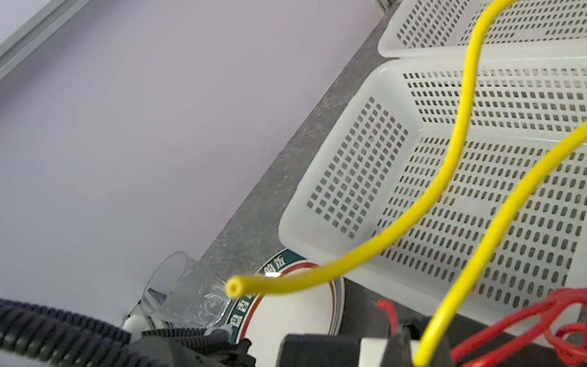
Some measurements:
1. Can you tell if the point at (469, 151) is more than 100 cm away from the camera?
Nope.
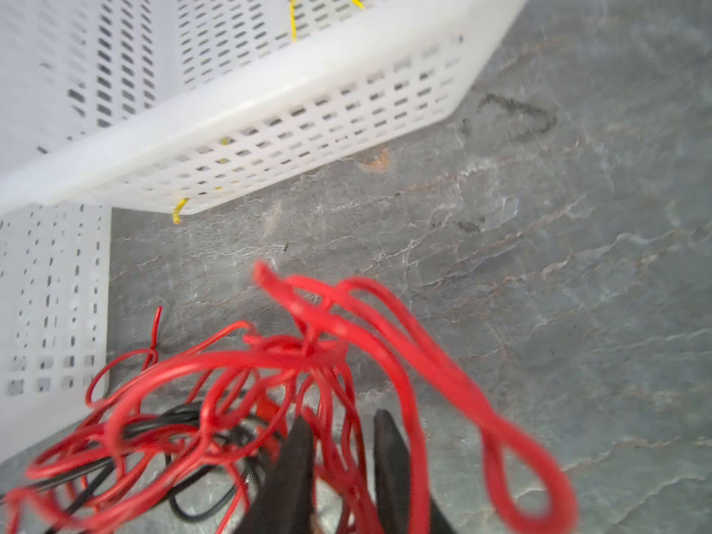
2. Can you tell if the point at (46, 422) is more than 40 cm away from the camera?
Nope.
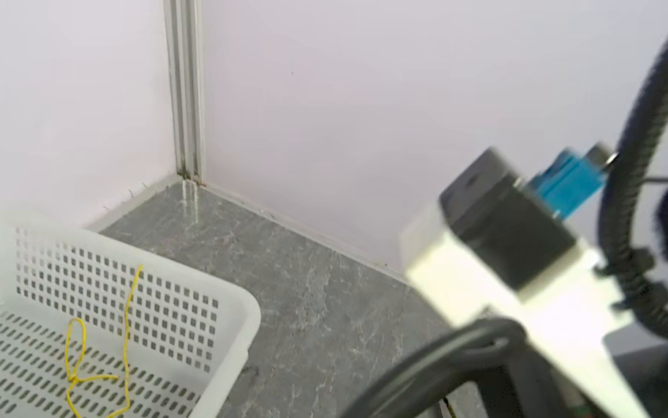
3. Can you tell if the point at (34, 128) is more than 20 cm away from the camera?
Yep.
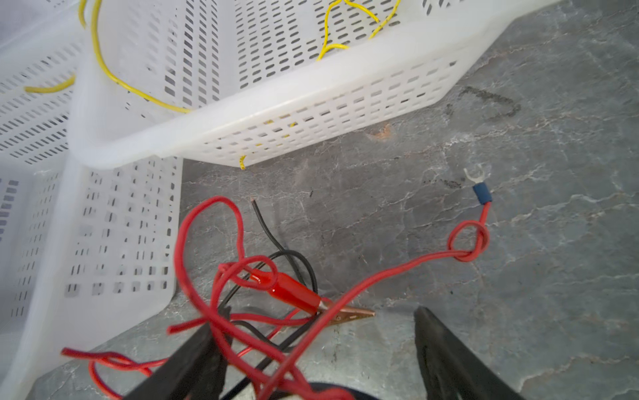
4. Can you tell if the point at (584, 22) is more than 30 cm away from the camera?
Nope.
